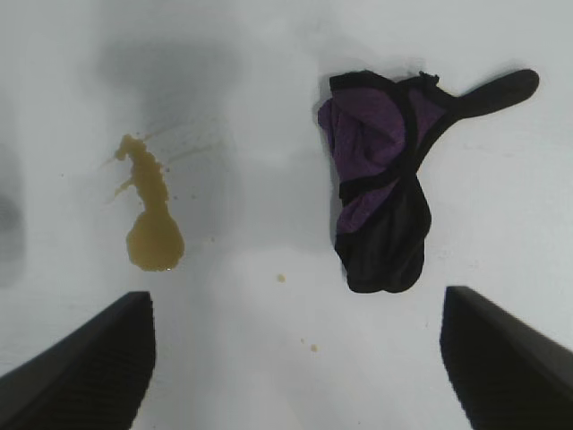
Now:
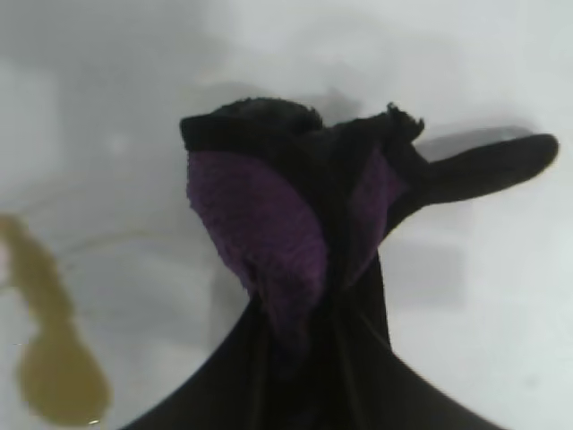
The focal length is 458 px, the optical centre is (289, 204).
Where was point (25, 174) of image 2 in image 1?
[147, 116]
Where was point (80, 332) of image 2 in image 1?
[169, 210]
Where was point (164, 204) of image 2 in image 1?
[223, 134]
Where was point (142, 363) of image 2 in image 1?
[204, 229]
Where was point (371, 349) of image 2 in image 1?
on the gripper
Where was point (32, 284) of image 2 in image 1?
[144, 181]
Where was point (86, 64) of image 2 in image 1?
[186, 54]
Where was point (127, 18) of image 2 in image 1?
[211, 29]
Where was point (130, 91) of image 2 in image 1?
[209, 70]
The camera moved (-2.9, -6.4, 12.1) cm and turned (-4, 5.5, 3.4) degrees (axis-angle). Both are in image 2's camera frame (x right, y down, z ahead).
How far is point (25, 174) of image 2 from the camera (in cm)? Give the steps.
Same point in image 1: (147, 116)
Lens distortion: small
Without the rotation = (147, 116) rotated by (4, -5.5, -3.4) degrees = (88, 89)
Parallax in y = 89 − 174 = -85 px
Pixels from centre = 89 − 204 = -115 px
Depth = (focal length × move down − pixels from centre × move ahead) / parallax = (458 × (-6.4) − (-115) × 12.1) / (-85) = (-2931.2 − (-1391.5)) / (-85) = -1539.7 / (-85) = 18.1 cm
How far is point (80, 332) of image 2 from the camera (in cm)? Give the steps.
Same point in image 1: (169, 210)
Lens distortion: small
Without the rotation = (169, 210) rotated by (4, -5.5, -3.4) degrees = (120, 186)
Parallax in y = 186 − 332 = -146 px
Pixels from centre = 186 − 204 = -18 px
Depth = (focal length × move down − pixels from centre × move ahead) / parallax = (458 × (-6.4) − (-18) × 12.1) / (-146) = (-2931.2 − (-217.8)) / (-146) = -2713.4 / (-146) = 18.6 cm
